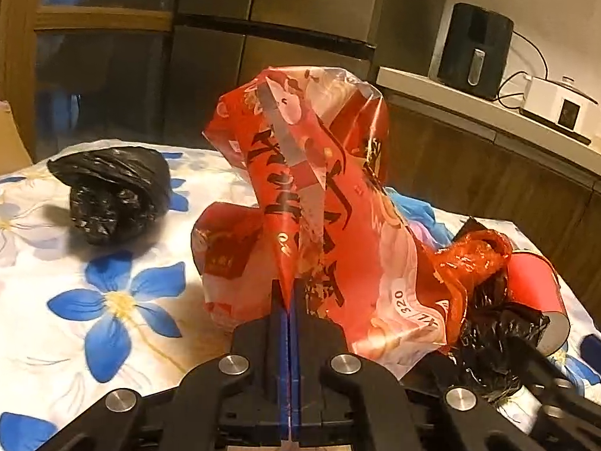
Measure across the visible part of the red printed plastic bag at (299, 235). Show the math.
Real span: about 8.6 cm
Opposite edges: (202, 277), (388, 198)
Apparent span = sqrt((388 - 202)^2 + (277 - 198)^2) = 202 px
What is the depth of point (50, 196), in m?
0.299
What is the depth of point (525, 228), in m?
0.803
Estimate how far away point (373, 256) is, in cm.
13.4
